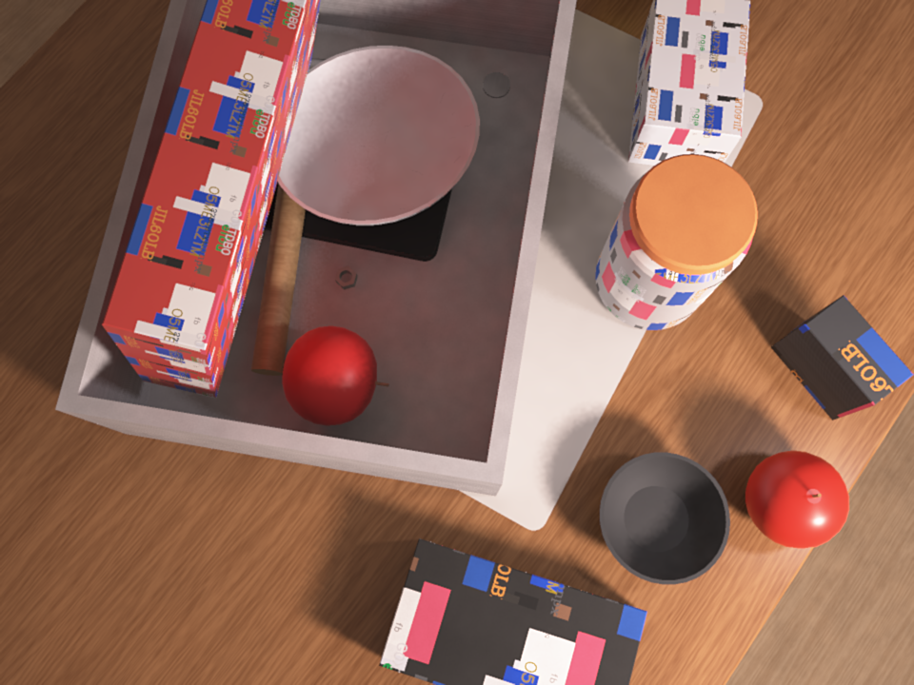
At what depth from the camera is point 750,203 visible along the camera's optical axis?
56.3 cm

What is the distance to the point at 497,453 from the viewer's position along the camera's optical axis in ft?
1.82

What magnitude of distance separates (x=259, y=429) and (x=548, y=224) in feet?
1.00

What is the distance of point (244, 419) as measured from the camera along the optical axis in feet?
2.23

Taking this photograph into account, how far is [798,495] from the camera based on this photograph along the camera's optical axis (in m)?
0.60

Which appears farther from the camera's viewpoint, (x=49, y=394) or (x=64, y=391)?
(x=49, y=394)

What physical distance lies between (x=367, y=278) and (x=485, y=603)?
0.28 metres

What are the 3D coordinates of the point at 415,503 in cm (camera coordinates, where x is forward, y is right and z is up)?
(66.6, -3.2, -12.6)

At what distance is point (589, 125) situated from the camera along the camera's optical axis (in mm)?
742

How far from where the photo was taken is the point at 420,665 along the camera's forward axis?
0.60 m

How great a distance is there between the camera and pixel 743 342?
695 millimetres

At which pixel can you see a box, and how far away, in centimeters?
(506, 626), 60.6 centimeters

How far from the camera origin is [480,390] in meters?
0.68

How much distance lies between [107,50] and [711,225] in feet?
1.82

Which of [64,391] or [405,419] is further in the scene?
[405,419]

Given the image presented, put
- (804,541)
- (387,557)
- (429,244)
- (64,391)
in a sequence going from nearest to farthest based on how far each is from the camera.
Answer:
(64,391) → (804,541) → (387,557) → (429,244)

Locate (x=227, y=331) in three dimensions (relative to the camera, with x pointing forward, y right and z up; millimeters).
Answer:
(559, -151, 7)

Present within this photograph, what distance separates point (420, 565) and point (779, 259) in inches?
15.25
